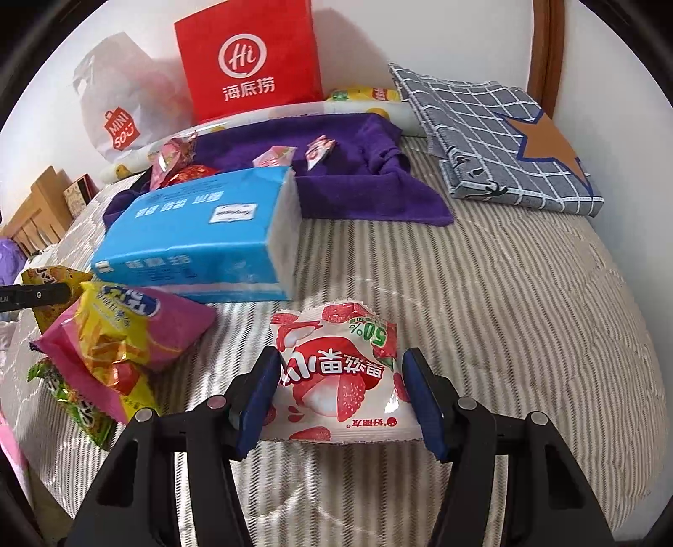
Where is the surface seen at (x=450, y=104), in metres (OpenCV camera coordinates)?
(0.164, -0.274, 0.294)

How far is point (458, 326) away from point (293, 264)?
0.116 m

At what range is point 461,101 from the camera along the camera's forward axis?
0.989 ft

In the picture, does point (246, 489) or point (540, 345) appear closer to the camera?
point (246, 489)

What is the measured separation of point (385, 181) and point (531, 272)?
0.141 metres

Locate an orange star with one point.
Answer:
[547,142]

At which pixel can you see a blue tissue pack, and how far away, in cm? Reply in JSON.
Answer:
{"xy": [202, 236], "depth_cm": 12.3}

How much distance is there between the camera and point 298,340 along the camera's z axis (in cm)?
10.7

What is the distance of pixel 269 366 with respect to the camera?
0.309 ft

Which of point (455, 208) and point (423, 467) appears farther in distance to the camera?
point (455, 208)

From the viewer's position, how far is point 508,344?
134 mm

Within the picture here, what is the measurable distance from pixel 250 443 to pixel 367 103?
40.4 cm

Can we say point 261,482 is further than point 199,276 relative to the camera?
No

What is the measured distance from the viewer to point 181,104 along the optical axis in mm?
337

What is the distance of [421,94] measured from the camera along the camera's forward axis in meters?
0.251

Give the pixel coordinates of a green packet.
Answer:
[76, 399]

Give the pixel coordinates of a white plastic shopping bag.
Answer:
(122, 104)

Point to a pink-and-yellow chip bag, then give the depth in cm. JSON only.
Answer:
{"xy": [122, 332], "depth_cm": 9.3}

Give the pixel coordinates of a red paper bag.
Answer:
(248, 59)

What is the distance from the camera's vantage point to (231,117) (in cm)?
31.6

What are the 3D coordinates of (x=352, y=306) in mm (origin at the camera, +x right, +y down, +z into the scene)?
(5, 10, 123)

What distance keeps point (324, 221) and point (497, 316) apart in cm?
15.2

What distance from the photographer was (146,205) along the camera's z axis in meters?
0.149
